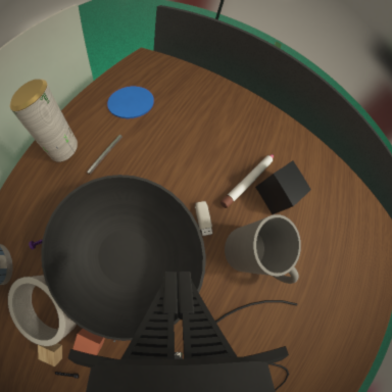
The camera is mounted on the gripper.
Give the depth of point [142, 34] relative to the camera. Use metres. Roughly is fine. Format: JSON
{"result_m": 1.78}
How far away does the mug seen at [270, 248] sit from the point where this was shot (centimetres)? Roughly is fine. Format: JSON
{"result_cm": 25}
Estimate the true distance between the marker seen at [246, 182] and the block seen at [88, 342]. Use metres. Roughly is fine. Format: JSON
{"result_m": 0.31}
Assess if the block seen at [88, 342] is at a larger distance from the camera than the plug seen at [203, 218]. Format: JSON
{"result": false}
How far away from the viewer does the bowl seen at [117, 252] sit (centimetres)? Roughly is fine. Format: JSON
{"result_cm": 22}
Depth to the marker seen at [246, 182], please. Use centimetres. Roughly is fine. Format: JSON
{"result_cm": 28}
